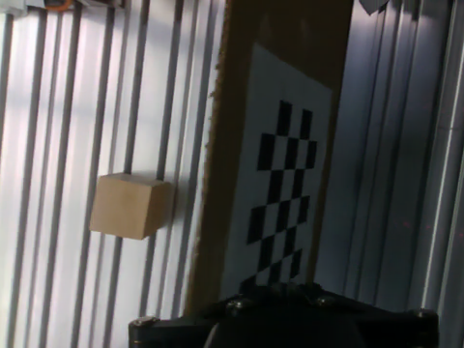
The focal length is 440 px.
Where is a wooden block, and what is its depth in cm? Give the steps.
Pixel: (132, 197)
Edges: (94, 199), (166, 214)
Size in pixels = √((166 − 94)² + (214 − 199)²) = 74 px
Physical size ≈ 8.6 cm
Distance from the camera = focal length × physical size ÷ size in pixels = 440 × 8.6 ÷ 74 = 51.1 cm
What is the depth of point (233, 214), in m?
0.312
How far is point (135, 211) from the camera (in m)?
0.475
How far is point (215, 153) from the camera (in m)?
0.274
